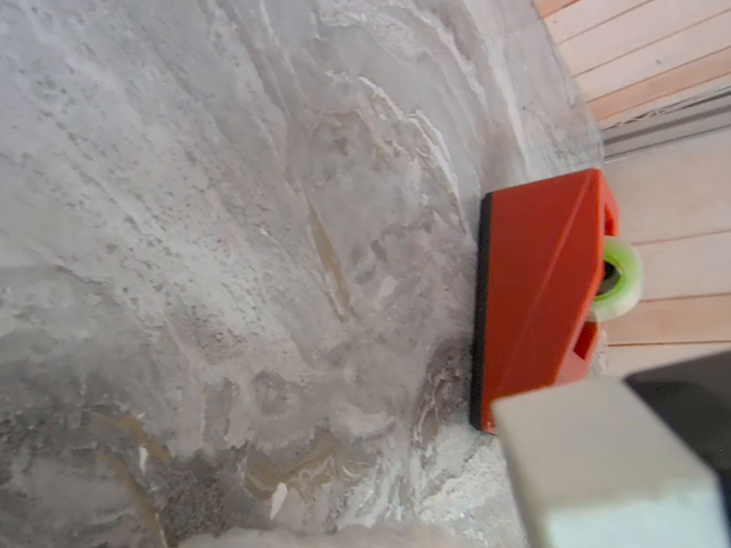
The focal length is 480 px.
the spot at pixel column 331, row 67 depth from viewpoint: 22.5 cm
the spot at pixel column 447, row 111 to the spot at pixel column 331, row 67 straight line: 11.8 cm
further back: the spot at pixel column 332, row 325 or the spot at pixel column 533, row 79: The spot at pixel column 533, row 79
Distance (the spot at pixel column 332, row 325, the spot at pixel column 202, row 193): 7.9 cm
